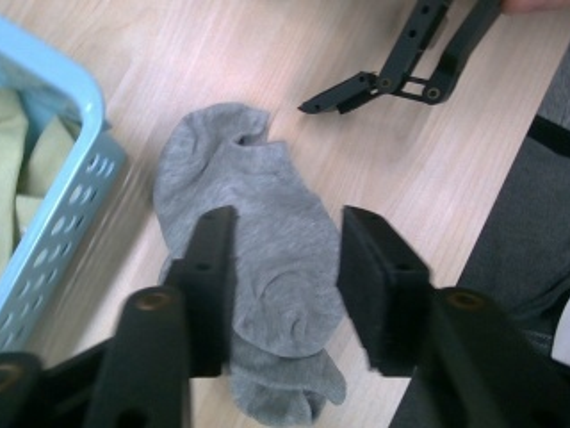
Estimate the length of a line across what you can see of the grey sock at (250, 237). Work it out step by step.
Real span: about 13.2 cm
Opposite edges: (182, 123), (319, 350)
Apparent span = sqrt((319 - 182)^2 + (350 - 123)^2) = 265 px
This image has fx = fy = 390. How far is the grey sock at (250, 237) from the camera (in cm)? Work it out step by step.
Distance = focal length * real span / apparent span = 390 * 13.2 / 265 = 19.4 cm
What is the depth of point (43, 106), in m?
0.201
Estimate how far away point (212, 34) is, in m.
0.219
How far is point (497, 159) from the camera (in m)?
0.240
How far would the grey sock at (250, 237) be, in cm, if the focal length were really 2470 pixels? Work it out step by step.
Distance = focal length * real span / apparent span = 2470 * 13.2 / 265 = 123.0 cm
